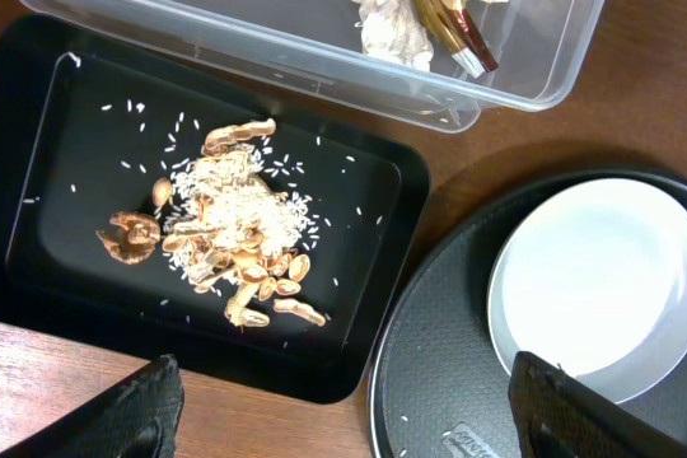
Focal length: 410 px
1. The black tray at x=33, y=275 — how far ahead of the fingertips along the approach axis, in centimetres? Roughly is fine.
18
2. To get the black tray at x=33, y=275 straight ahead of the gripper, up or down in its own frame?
down
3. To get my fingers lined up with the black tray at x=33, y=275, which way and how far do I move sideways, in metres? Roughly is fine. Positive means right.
-0.22
